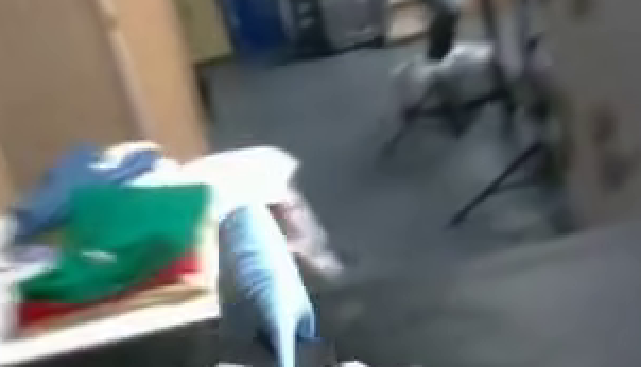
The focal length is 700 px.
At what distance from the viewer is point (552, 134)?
7.081 ft

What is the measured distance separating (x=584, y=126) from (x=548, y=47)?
0.766 ft

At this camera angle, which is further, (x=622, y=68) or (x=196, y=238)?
(x=622, y=68)

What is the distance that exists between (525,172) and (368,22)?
351.9 centimetres

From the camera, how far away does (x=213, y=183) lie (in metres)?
1.068

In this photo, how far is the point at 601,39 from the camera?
1.591 metres

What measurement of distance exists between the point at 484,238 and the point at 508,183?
1.475ft

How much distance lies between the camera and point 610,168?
1.755 metres

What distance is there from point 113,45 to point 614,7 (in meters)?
1.327

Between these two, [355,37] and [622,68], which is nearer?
[622,68]

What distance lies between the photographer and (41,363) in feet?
2.215

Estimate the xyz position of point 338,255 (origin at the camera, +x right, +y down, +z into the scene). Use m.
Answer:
(0.059, 0.262, 2.552)

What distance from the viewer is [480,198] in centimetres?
253.6

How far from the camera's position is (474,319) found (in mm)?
573

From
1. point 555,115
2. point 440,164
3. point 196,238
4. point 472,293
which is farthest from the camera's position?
point 440,164

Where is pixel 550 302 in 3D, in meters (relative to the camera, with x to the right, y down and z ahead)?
(0.181, 0.094, 0.571)

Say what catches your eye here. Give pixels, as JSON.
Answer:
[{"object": "shirt", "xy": [264, 289]}]

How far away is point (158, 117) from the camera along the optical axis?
2.243 meters
